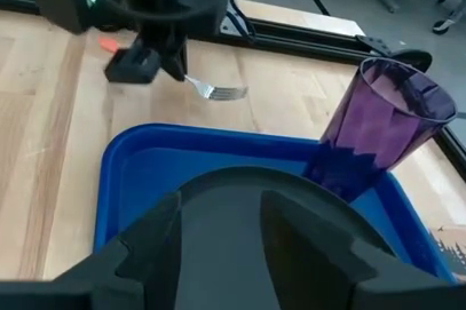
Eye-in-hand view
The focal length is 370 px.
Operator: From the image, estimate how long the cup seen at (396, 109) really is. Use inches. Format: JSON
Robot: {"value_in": 5.7}
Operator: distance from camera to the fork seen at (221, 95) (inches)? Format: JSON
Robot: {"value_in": 20.0}
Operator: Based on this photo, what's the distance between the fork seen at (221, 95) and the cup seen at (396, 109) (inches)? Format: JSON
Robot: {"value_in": 9.5}
